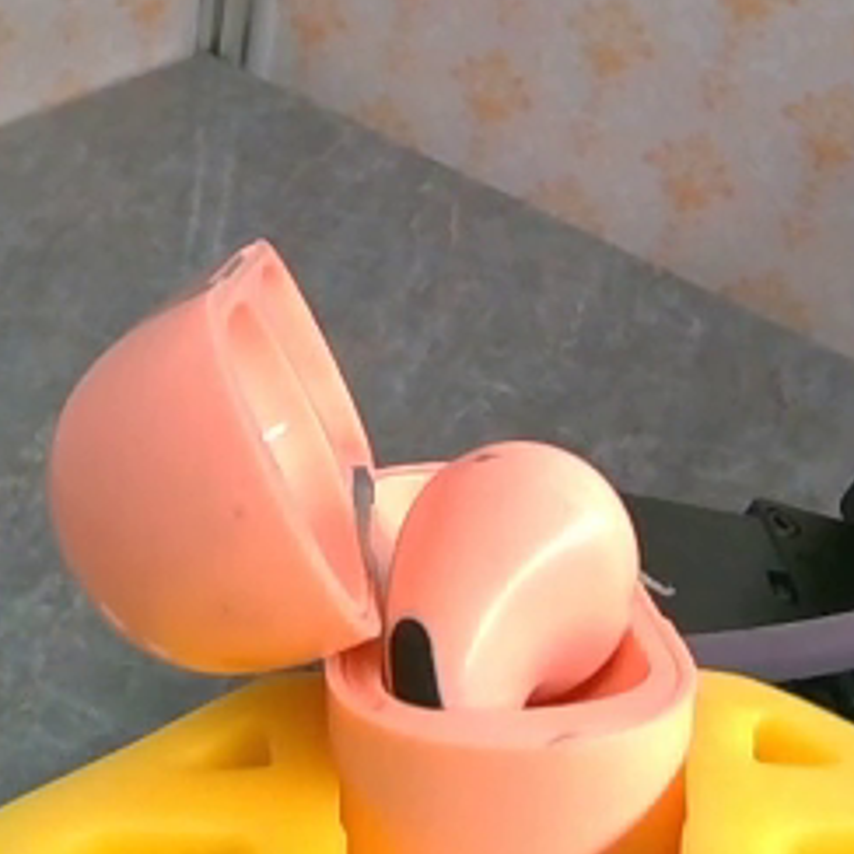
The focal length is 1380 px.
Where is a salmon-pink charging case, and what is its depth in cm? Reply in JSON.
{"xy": [208, 453], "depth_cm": 6.8}
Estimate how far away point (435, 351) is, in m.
0.673
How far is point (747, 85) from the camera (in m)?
0.783
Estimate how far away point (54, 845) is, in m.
0.067
